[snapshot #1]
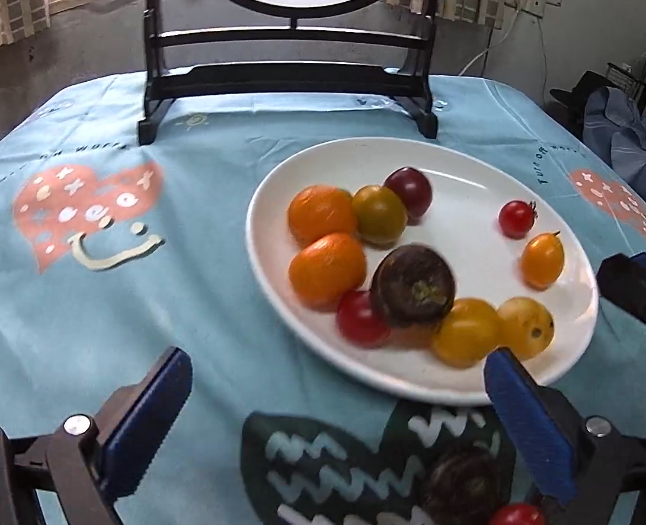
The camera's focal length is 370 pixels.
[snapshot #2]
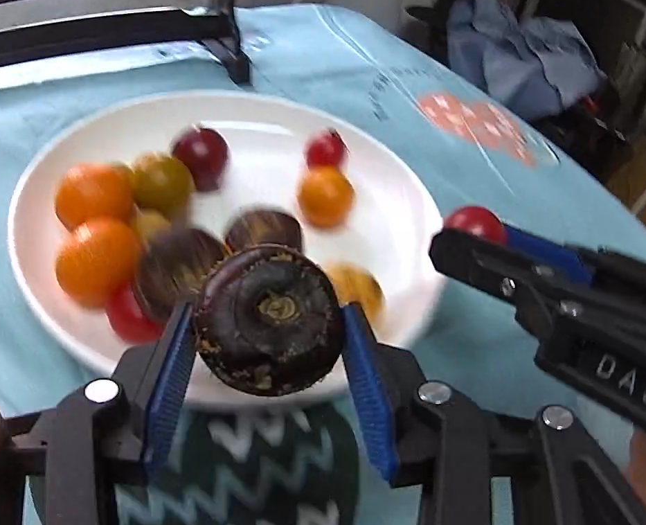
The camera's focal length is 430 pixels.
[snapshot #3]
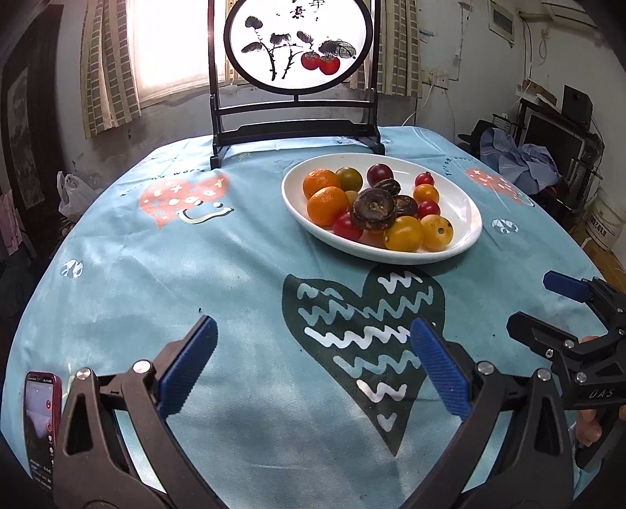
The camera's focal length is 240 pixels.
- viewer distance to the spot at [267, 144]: 51.1 cm.
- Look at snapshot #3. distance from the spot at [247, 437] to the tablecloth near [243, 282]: 13.2 cm.
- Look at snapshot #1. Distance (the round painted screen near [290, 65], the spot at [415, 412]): 40.1 cm.
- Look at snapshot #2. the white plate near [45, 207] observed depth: 20.6 cm.
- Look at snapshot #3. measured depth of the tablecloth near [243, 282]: 20.8 cm.
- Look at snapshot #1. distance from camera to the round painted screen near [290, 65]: 40.0 cm.
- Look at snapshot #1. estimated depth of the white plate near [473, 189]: 31.1 cm.
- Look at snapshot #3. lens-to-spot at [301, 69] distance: 39.0 cm.
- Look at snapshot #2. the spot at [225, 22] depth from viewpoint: 40.1 cm.
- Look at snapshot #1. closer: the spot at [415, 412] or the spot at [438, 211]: The spot at [415, 412].
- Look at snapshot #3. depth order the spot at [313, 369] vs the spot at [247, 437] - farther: The spot at [313, 369].
